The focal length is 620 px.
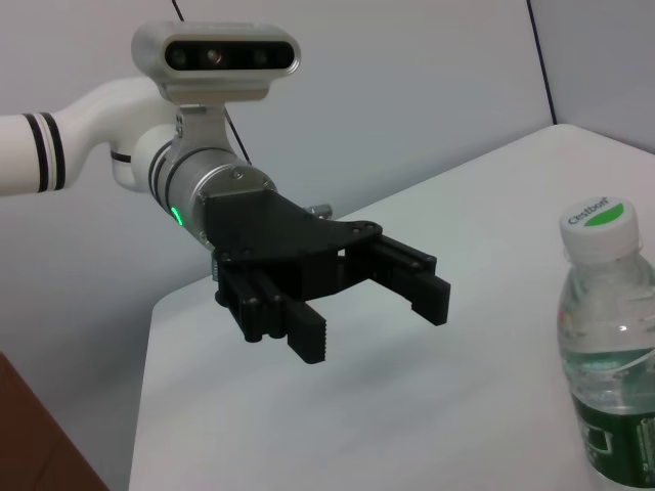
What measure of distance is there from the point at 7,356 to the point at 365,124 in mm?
537

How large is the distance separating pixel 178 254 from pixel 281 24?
308 millimetres

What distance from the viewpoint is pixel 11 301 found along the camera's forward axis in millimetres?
755

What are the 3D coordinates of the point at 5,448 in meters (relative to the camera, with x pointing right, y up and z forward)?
(-0.456, -0.280, 0.866)

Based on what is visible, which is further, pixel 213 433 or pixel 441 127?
pixel 441 127

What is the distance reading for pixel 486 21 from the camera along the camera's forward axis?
0.76 metres

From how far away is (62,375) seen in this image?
81.3 centimetres

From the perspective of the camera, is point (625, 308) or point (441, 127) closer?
point (625, 308)

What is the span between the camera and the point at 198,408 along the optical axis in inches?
21.97

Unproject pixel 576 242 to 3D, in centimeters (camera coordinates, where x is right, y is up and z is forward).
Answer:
(10.6, 0.2, 27.4)

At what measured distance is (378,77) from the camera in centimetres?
75.9

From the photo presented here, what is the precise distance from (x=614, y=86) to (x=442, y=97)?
0.20 metres

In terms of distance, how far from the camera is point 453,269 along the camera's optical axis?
1.979 ft

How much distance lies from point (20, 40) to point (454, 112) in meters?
0.51

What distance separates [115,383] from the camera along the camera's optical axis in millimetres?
836

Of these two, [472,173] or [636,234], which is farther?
[472,173]

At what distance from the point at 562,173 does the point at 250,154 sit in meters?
0.37

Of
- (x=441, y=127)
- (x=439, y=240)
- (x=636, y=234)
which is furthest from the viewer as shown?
(x=441, y=127)

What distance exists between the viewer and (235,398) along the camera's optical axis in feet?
1.81

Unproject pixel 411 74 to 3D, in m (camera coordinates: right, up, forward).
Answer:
(0.095, 0.213, 0.767)

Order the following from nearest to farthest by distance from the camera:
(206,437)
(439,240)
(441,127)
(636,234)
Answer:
1. (636,234)
2. (206,437)
3. (439,240)
4. (441,127)

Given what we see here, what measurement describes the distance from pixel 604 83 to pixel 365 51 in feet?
0.90

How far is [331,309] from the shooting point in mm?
621
